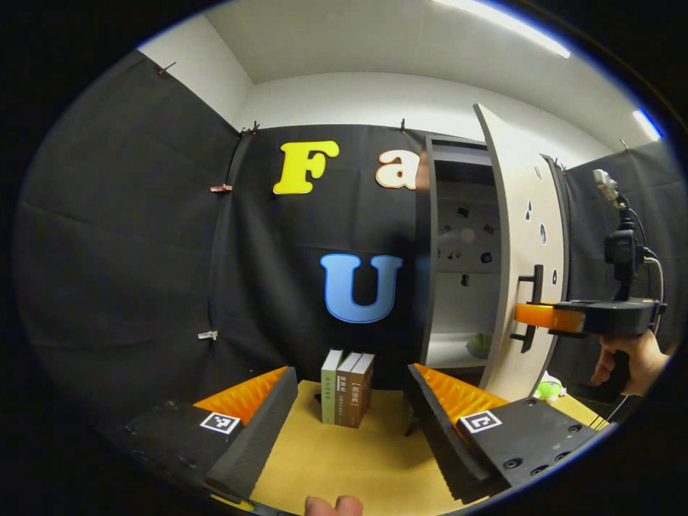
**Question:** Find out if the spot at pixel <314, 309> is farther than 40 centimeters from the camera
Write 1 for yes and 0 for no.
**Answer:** 1

